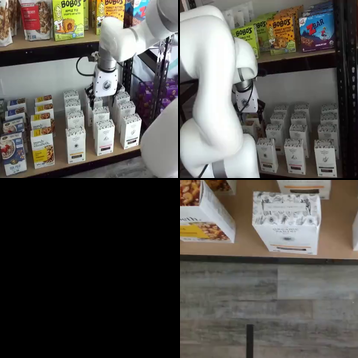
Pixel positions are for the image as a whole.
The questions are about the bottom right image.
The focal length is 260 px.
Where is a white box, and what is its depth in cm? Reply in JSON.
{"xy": [287, 221], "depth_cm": 47.1}
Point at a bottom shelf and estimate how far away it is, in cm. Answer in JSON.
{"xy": [336, 243], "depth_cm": 65.2}
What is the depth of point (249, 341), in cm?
69.7
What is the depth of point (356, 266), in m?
0.714
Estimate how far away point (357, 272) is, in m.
0.711
